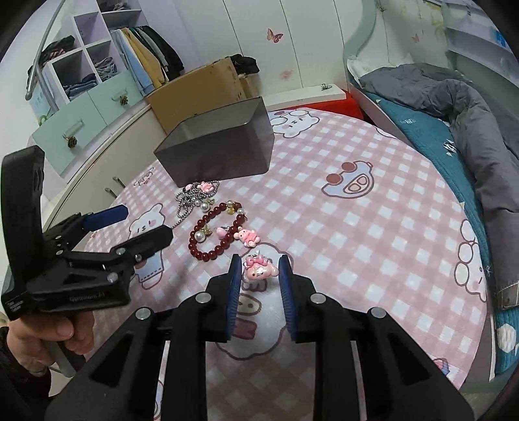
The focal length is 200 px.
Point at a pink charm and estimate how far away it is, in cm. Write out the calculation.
Pixel: (247, 237)
Edges: (238, 230), (257, 243)
Span in pixels = √((257 - 238)² + (243 - 230)²) = 23 px
True span ≈ 2.1 cm
Depth = focal length × true span / span in pixels = 200 × 2.1 / 23 = 18.3 cm
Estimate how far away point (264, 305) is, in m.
0.14
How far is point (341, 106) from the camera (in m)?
1.14
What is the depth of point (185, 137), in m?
0.23
